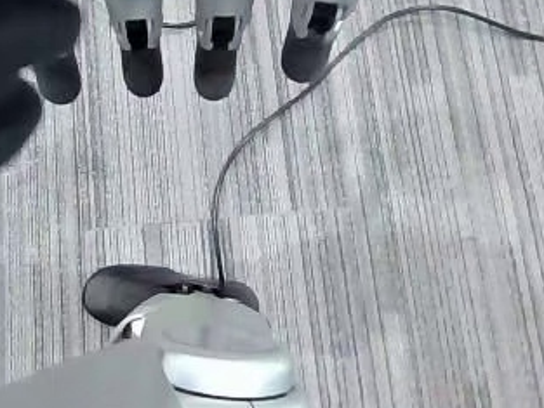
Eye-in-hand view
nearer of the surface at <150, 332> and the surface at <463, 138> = The surface at <150, 332>
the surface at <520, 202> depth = 28.3 inches
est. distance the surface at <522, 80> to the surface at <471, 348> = 12.6 inches
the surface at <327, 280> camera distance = 26.9 inches
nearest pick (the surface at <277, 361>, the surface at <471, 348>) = The surface at <277, 361>
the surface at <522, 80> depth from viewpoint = 29.0 inches
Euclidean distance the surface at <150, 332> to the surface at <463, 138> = 20.7 inches
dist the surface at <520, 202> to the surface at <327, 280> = 9.3 inches
